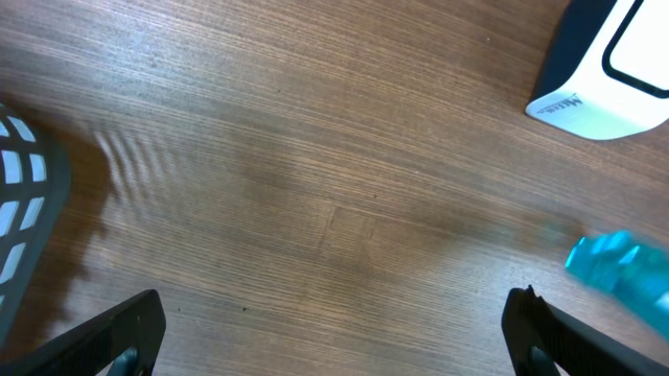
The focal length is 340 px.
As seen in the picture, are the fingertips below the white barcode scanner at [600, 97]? Yes.
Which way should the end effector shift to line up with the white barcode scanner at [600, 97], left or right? Should be right.
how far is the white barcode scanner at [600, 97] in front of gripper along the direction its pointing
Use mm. 181 mm more.
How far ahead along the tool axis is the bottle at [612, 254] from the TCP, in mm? Looks like 148 mm.
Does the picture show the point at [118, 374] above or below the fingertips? In the picture, the point at [118, 374] is below the fingertips.
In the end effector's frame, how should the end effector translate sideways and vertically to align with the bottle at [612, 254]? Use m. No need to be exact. The in-plane displacement from the gripper axis to the bottle at [612, 254] amounts to 0.22 m to the right and 0.09 m down.
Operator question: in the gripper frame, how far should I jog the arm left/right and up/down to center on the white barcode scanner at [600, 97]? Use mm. Aligning the claw with the white barcode scanner at [600, 97] in the end effector's frame takes 196 mm to the right and 24 mm up.
